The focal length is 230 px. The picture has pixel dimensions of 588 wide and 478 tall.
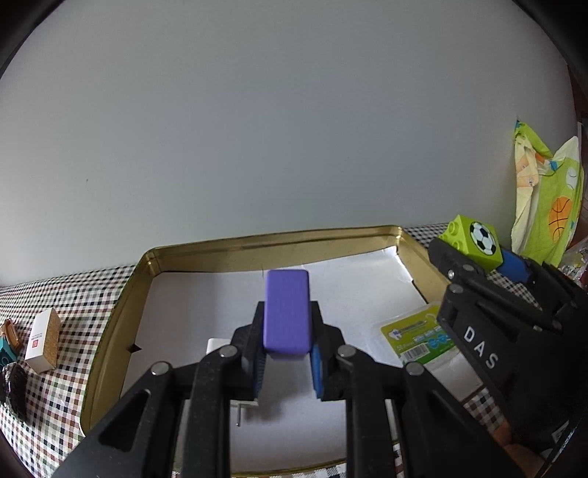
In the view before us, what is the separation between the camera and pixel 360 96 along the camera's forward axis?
0.207 metres

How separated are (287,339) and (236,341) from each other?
0.072 ft

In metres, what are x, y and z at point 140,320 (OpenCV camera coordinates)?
(-0.128, 0.061, 0.159)

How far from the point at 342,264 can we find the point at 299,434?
6.67 inches

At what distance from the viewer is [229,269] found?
0.718ft

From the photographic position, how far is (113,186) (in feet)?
0.637

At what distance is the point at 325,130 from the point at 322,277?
6.31 inches

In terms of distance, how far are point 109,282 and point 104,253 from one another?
0.047m

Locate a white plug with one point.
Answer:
(217, 344)

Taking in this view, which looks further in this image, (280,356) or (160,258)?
(160,258)

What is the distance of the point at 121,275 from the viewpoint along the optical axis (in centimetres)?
22.6

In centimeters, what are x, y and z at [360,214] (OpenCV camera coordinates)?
(9.8, -4.9, 29.3)

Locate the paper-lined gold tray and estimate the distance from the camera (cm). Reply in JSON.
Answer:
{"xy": [228, 254], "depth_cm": 21.1}

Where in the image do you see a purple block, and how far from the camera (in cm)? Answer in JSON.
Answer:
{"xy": [287, 311], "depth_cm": 8.6}

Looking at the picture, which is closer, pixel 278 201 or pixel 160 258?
pixel 160 258

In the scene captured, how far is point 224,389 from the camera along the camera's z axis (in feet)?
0.195

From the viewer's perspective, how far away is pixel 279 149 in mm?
225

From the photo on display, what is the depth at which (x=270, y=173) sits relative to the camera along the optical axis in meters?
0.237

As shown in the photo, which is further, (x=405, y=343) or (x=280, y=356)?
(x=405, y=343)

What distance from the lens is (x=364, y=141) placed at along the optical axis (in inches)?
9.41
